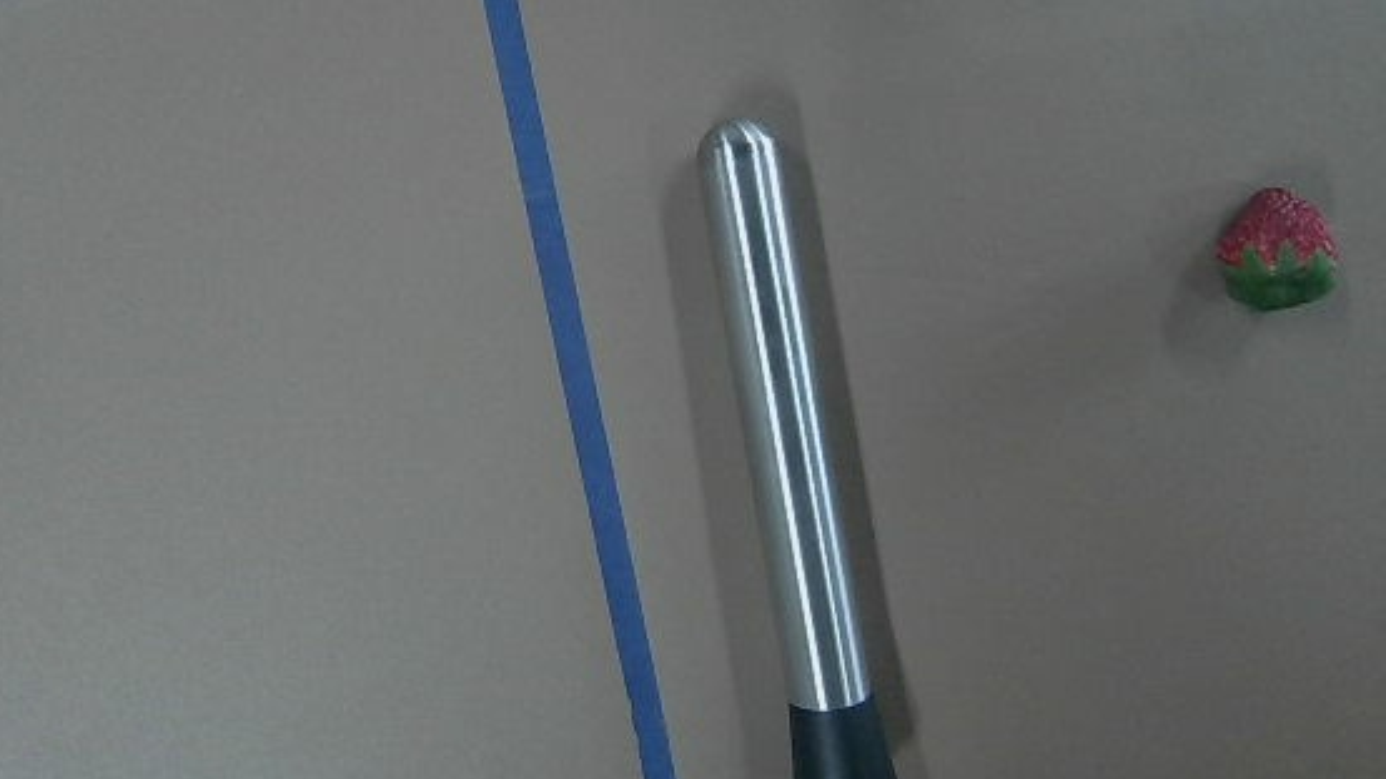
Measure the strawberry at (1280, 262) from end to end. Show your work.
True size ≈ 3.5 cm
Opposite edges: (1257, 193), (1294, 303)
Size in the image = sqrt((1294 - 1257)^2 + (303 - 193)^2) = 116 px
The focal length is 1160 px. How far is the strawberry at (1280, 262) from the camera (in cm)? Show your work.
Distance = focal length * true size / size in the image = 1160 * 3.5 / 116 = 35.0 cm
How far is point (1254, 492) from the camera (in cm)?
36.4
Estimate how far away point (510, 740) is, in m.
0.359
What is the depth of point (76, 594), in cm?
35.0
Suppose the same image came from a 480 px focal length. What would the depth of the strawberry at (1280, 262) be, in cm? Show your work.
Distance = focal length * true size / size in the image = 480 * 3.5 / 116 = 14.5 cm
